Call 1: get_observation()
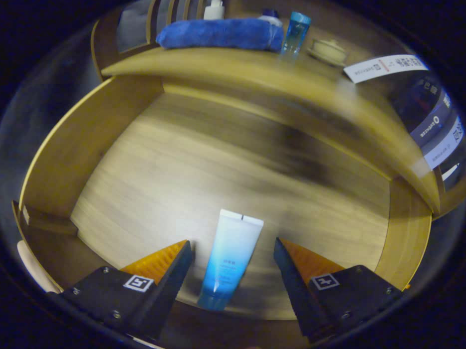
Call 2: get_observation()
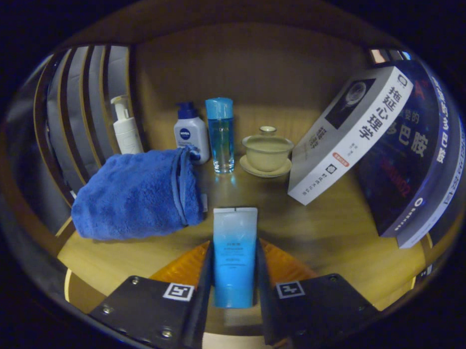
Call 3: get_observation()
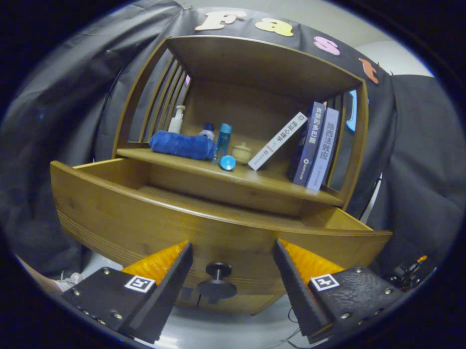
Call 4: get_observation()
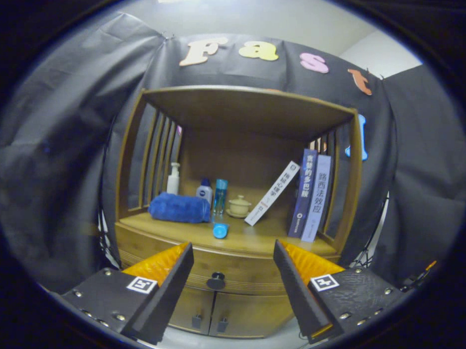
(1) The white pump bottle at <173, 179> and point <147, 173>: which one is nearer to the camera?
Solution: point <147, 173>
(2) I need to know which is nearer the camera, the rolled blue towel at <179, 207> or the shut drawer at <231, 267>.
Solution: the shut drawer
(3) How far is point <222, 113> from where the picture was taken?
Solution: 48.4 cm
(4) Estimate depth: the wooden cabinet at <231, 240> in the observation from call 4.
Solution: 34.6 cm
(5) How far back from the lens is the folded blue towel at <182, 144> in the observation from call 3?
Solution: 38.6 cm
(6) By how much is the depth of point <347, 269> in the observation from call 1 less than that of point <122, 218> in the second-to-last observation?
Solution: 7.5 cm
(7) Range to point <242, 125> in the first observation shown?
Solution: 21.6 cm
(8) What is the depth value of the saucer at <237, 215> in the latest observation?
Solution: 53.2 cm
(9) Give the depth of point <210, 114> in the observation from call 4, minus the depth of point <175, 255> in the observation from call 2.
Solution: 36.4 cm
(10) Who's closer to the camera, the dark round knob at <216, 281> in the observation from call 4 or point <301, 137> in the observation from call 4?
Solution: the dark round knob at <216, 281> in the observation from call 4
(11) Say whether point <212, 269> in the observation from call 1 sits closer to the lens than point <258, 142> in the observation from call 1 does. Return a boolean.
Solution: true
